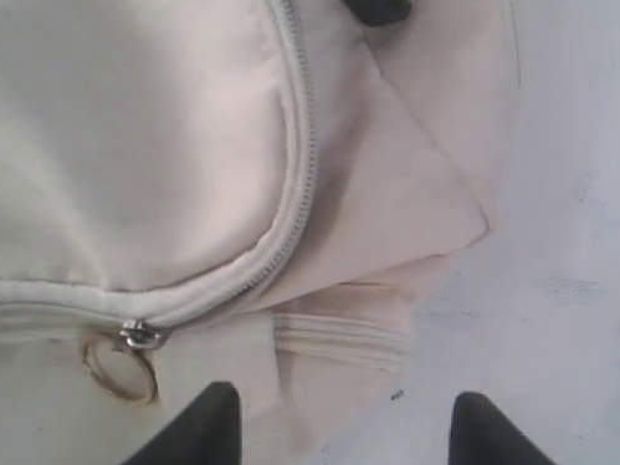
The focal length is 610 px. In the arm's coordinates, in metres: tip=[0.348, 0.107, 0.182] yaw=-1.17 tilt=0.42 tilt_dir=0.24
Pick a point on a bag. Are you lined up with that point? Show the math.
Bag: at (219, 189)
Where the gripper would land: (325, 387)
Error right in the picture ≈ -0.031 m
Error up in the picture ≈ 0.055 m
Picture right, in the arm's axes = (cos(yaw), sin(yaw)) = (cos(-1.17), sin(-1.17)) = (0.390, -0.921)
Picture up, in the arm's axes = (-sin(yaw), cos(yaw)) = (0.921, 0.390)
Move = error right * picture right + error up * picture up = -0.031 * (0.390, -0.921) + 0.055 * (0.921, 0.390) = (0.039, 0.050) m
Goal = tip + move = (0.348, 0.107) + (0.039, 0.050) = (0.387, 0.157) m
Distance to move = sqrt(0.039^2 + 0.050^2) = 0.063 m
Lined up (within 0.02 m)? 0.063 >= 0.02, so no
